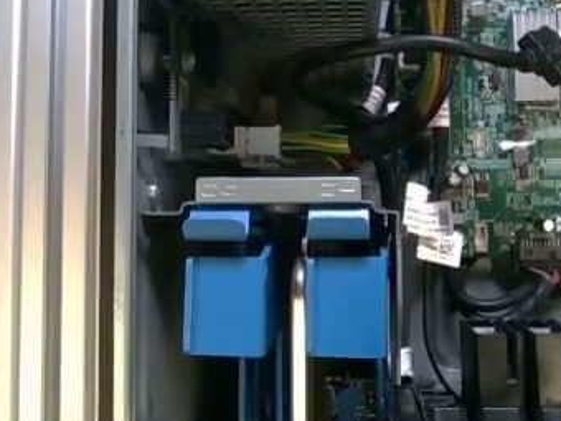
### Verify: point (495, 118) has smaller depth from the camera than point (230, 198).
No

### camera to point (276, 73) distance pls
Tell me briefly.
270 millimetres, roughly.

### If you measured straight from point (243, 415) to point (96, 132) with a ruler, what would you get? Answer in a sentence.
My estimate is 201 millimetres.

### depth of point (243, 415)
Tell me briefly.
201 millimetres or so.

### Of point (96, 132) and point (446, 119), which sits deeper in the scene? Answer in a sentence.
Point (96, 132) is farther.

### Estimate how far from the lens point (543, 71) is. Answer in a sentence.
The camera is 227 millimetres from point (543, 71).

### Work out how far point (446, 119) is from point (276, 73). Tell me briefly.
Just about 73 millimetres.

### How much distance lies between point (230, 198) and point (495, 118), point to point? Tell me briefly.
Close to 175 millimetres.

